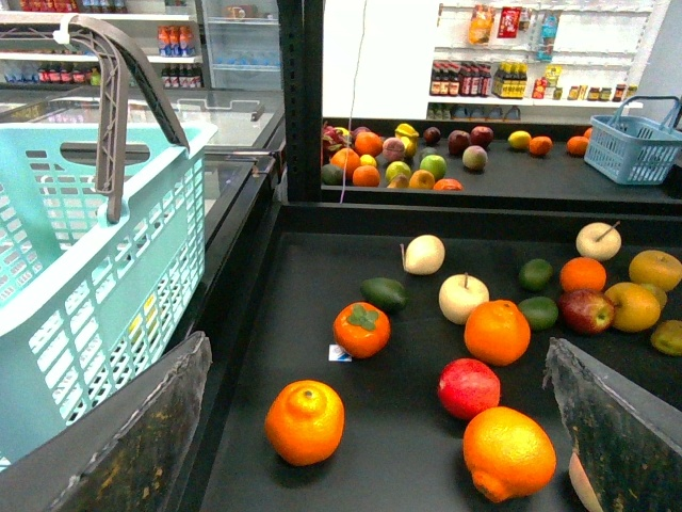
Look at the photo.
Pixel <41, 457> and pixel <117, 442>: distance?
Options: 0.4 inches | 0.8 inches
-> 0.4 inches
how far away is pixel <469, 449> from the camera in this shot
Options: 11.6 inches | 7.2 inches | 30.3 inches | 18.8 inches
-> 18.8 inches
Give me the range from the camera to pixel <52, 170>.
Options: 9.7 inches | 19.8 inches
-> 19.8 inches
Camera-to-pixel <361, 336> range?
Options: 12.5 inches | 24.9 inches
-> 24.9 inches
Quick one: depth of pixel <41, 457>?
Options: 4.6 inches | 2.4 inches | 1.3 inches
-> 2.4 inches
depth from camera for pixel <58, 443>
Options: 7.2 inches | 4.3 inches | 2.6 inches
-> 2.6 inches
I'm trying to figure out if pixel <194, 227> or pixel <117, 442> is closer to the camera. Which?
Options: pixel <117, 442> | pixel <194, 227>
-> pixel <117, 442>
Please determine how far apart pixel <361, 336> and pixel <469, 449> are.
Options: 4.4 inches | 8.6 inches | 16.7 inches
-> 8.6 inches
